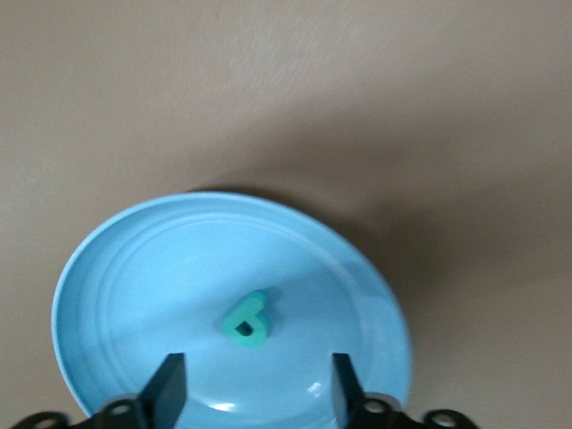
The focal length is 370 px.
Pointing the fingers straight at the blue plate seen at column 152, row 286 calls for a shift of 6.3 cm left and 2.7 cm up.
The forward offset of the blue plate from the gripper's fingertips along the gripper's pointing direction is 4.8 cm.
